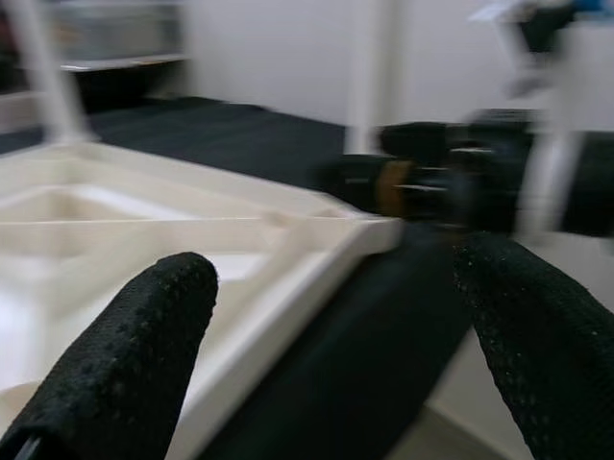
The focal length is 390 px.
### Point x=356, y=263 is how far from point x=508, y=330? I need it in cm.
25.9

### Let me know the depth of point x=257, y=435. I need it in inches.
8.4

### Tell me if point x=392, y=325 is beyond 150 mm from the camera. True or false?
True.

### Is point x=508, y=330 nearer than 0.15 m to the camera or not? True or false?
True.

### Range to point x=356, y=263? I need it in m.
0.337

